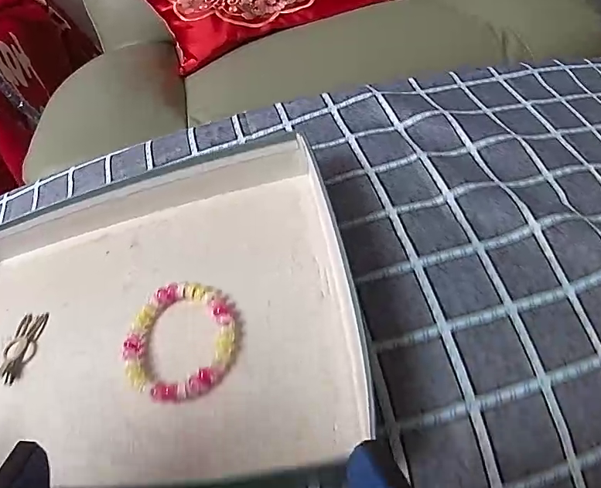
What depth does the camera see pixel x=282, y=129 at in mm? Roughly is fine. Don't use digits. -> three hundred seventy-nine millimetres
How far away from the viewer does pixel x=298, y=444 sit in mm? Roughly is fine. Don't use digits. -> one hundred ninety-nine millimetres
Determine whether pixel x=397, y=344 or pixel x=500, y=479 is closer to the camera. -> pixel x=500, y=479
